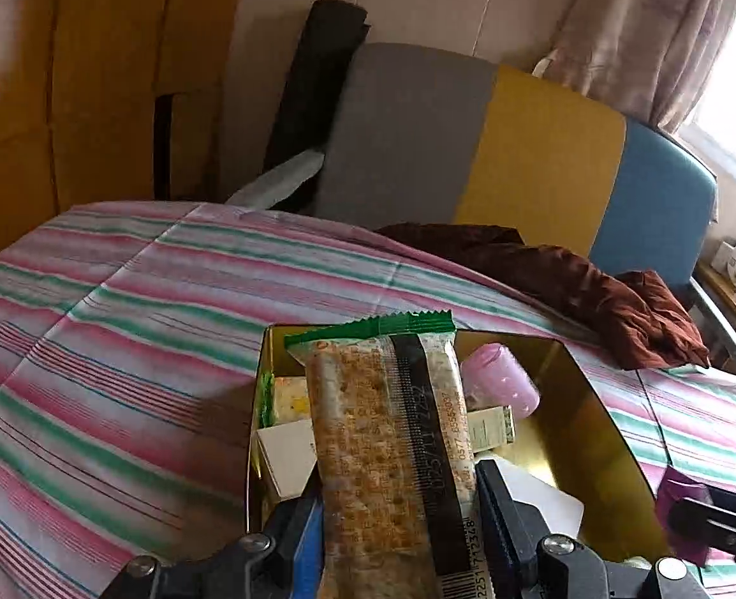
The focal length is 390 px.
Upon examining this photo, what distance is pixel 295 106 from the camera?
3.355 feet

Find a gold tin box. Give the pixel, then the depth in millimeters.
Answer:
[598,423], 277 millimeters

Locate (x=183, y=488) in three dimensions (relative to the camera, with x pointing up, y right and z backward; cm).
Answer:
(-12.3, -13.1, -22.5)

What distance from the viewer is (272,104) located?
122.0cm

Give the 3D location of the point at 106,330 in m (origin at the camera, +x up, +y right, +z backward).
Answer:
(-0.019, -0.269, -0.337)

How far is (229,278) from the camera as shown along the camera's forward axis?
1.445 ft

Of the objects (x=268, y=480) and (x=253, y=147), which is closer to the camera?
(x=268, y=480)

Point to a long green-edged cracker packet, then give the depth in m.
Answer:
[391,481], 0.094 m

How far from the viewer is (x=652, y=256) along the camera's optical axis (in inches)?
35.53

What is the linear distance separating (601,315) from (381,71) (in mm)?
824

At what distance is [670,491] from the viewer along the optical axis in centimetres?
13.2

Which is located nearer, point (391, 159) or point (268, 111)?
point (391, 159)

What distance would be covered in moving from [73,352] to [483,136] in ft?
3.12

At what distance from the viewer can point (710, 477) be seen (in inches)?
11.40

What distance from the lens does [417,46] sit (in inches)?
35.40

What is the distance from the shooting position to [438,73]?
88.9 cm

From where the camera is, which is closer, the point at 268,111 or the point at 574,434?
the point at 574,434

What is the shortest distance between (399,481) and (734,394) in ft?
2.37

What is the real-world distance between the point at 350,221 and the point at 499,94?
0.52 meters
